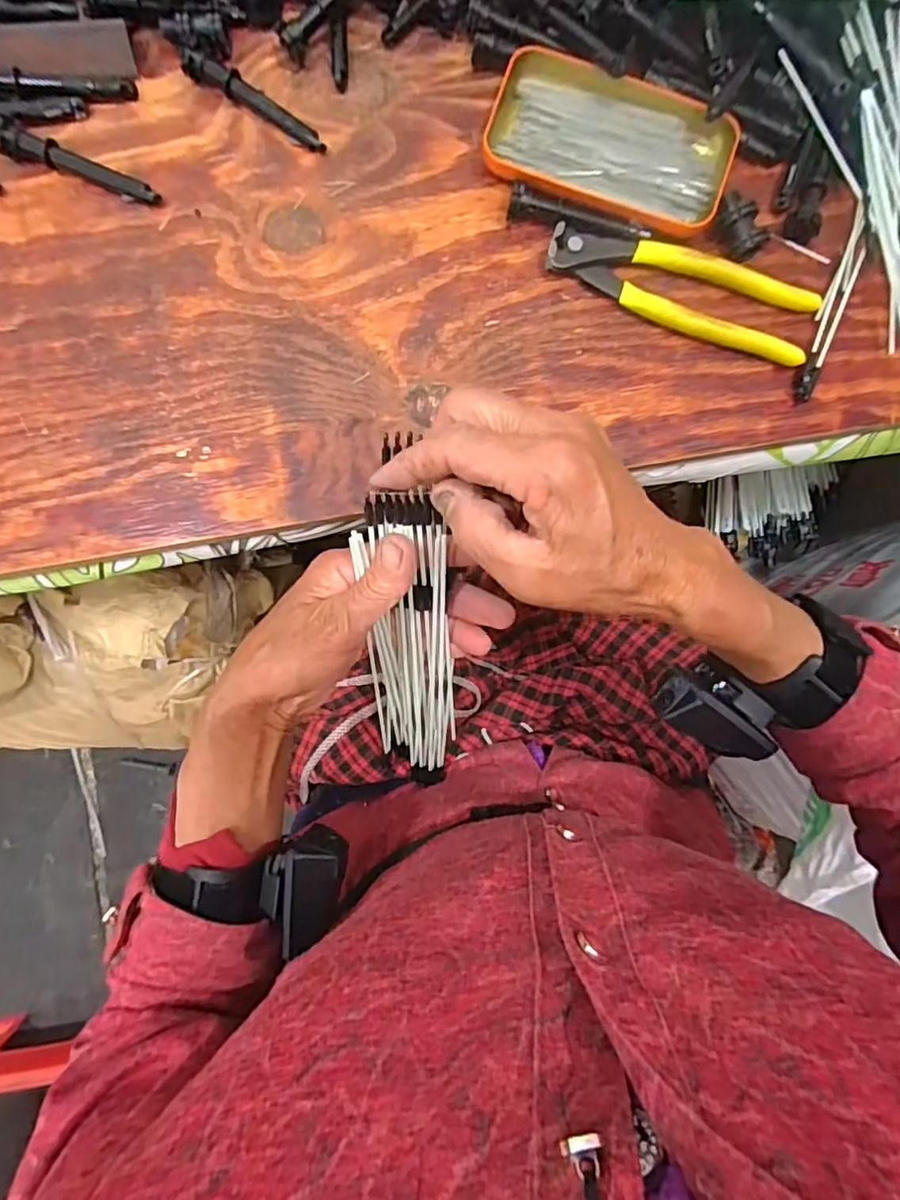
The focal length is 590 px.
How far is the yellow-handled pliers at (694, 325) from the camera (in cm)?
36.0
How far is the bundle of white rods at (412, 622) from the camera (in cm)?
36.8
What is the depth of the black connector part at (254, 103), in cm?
35.8
